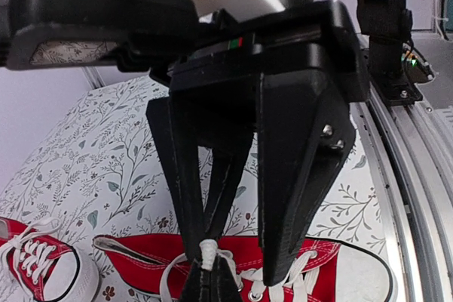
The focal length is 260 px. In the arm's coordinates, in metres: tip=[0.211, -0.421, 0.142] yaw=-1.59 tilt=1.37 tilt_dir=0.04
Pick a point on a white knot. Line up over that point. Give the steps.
White knot: pixel (209, 246)
Going straight down, the gripper lands at: (210, 267)
Offset right in the picture ≈ 0.001 m
Offset up in the picture ≈ 0.008 m
Picture right, in the arm's axes = (cos(yaw), sin(yaw)) = (cos(-1.59), sin(-1.59)) = (-0.019, -1.000)
Picture up, in the arm's axes = (-sin(yaw), cos(yaw)) = (1.000, -0.019)
Move = offset right · picture right + offset up · picture up = 0.001 · (-0.019, -1.000) + 0.008 · (1.000, -0.019) = (0.008, -0.001) m
New position = tip + move = (0.211, -0.421) + (0.008, -0.001) = (0.219, -0.422) m
Length of the move = √(0.008² + (-0.001)²) = 0.008 m
Already lined up (within 0.02 m)? 0.008 < 0.02, so yes
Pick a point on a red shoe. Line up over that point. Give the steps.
Red shoe: pixel (338, 282)
Going straight down, the gripper lands at: (210, 267)
Offset right in the picture ≈ 0.066 m
Offset up in the picture ≈ 0.010 m (measured parallel to the ground, though from here the point appears below the landing spot)
Picture right, in the arm's axes = (cos(yaw), sin(yaw)) = (cos(-1.59), sin(-1.59)) = (-0.019, -1.000)
Picture up, in the arm's axes = (-sin(yaw), cos(yaw)) = (1.000, -0.019)
Move = offset right · picture right + offset up · picture up = 0.066 · (-0.019, -1.000) + 0.010 · (1.000, -0.019) = (0.009, -0.066) m
New position = tip + move = (0.211, -0.421) + (0.009, -0.066) = (0.220, -0.487) m
Length of the move = √(0.009² + (-0.066)²) = 0.067 m
Already lined up (within 0.02 m)? 0.067 ≥ 0.02, so no
